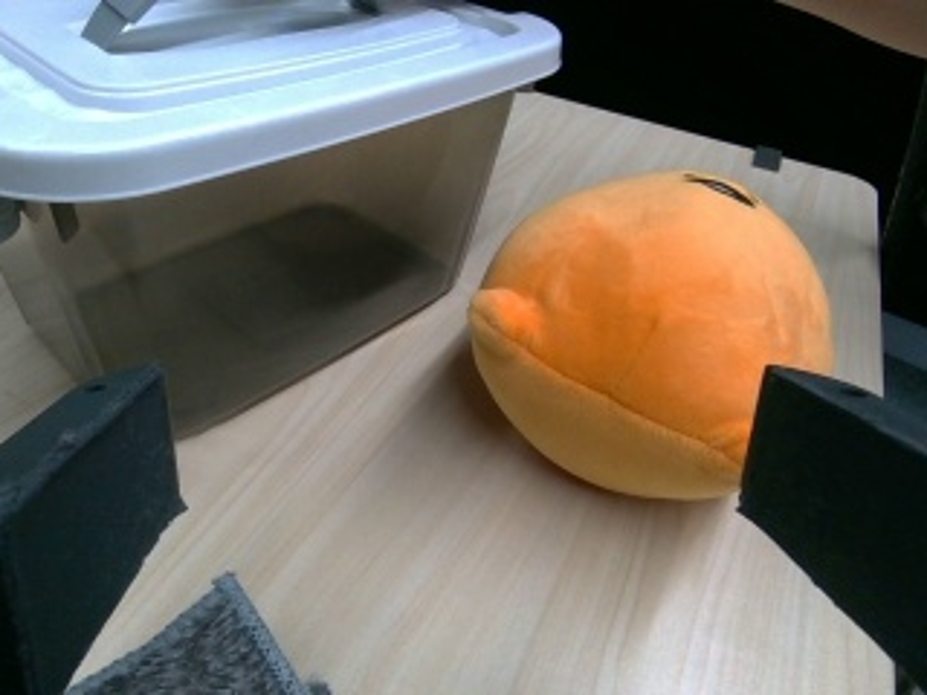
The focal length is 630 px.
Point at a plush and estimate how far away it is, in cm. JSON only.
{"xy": [653, 293], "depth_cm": 19.5}
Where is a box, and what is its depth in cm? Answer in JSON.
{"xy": [212, 163], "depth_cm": 17.1}
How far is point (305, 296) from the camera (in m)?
0.25
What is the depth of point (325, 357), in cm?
28.3
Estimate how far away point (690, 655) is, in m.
0.20
